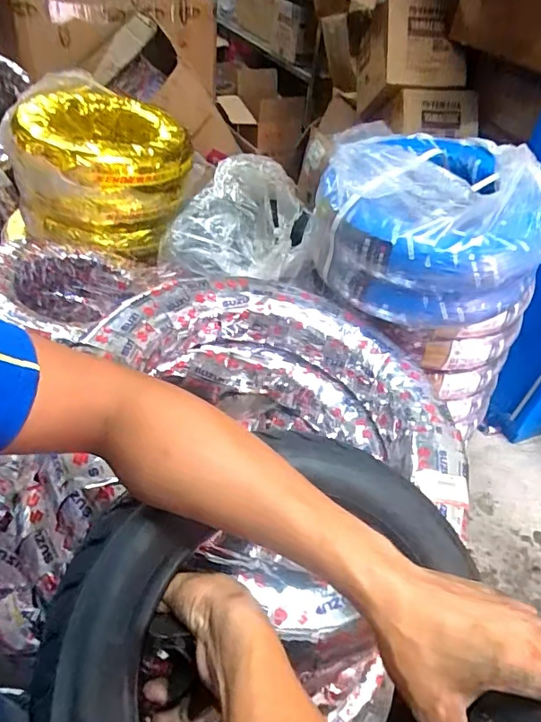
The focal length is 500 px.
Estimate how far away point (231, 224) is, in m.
1.006
